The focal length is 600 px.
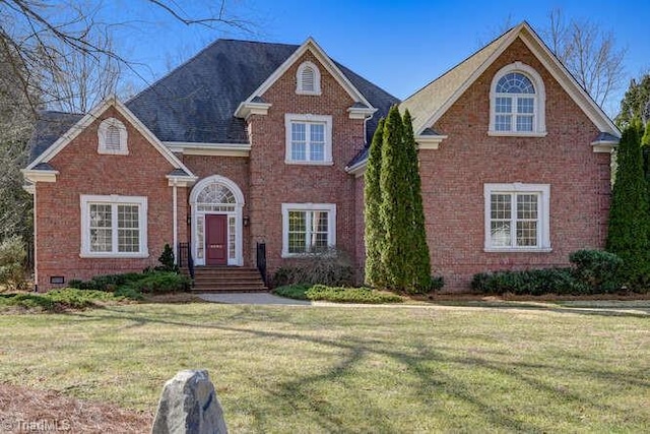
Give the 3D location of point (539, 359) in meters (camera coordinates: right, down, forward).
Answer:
(2.63, 1.74, 7.28)

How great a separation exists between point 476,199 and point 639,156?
471 centimetres

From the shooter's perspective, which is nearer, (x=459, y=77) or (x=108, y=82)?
(x=108, y=82)

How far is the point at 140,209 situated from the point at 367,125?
8955mm

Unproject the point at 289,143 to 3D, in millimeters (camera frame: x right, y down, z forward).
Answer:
(-1190, -2483, 20219)

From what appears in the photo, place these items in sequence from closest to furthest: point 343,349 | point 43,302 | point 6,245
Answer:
1. point 343,349
2. point 43,302
3. point 6,245

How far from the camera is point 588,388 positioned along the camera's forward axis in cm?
596

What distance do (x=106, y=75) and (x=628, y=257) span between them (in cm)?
1450

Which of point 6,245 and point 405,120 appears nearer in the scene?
point 405,120

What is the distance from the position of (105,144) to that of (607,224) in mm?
15173

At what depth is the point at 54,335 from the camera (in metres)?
8.95

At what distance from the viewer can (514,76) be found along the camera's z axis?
57.1ft

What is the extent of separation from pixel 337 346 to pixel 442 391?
2455 millimetres

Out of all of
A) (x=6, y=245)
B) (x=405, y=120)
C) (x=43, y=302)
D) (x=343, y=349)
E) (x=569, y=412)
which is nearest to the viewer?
(x=569, y=412)

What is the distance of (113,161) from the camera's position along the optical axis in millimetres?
18266

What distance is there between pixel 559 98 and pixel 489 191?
138 inches

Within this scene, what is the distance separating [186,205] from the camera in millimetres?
19281

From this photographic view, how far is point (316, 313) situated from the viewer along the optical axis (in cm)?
1193

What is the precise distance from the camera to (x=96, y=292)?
48.5 ft

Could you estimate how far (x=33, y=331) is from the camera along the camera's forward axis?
9.38 metres

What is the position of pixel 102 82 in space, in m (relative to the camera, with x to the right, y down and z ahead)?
(-3.26, -1.96, 8.70)

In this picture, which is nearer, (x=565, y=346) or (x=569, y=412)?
(x=569, y=412)

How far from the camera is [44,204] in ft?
57.9
